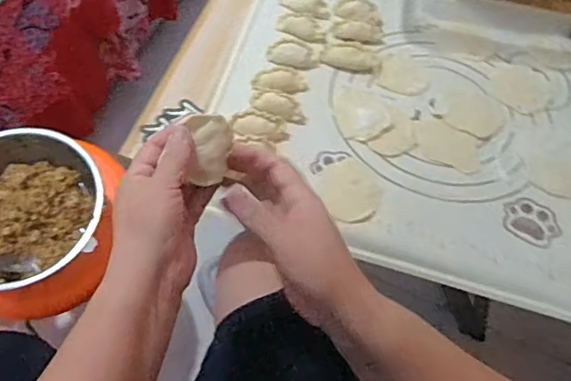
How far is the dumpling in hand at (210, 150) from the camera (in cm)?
41.4
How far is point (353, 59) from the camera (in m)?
0.59
